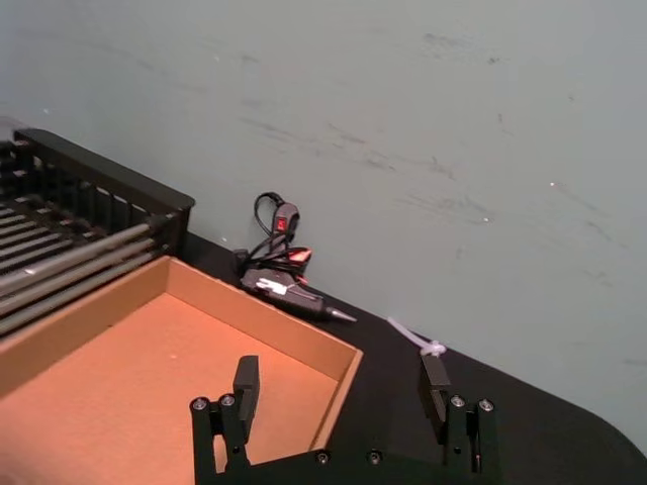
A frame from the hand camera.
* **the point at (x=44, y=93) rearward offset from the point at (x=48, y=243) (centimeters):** 12.5
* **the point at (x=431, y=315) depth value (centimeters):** 43.0
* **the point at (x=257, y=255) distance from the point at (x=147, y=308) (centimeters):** 12.5
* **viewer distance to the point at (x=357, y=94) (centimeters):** 37.3
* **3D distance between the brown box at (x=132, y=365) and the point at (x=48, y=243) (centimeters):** 17.6
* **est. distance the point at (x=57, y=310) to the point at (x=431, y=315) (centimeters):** 34.1
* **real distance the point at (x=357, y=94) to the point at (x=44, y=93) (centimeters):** 41.8
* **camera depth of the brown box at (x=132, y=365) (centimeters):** 30.0
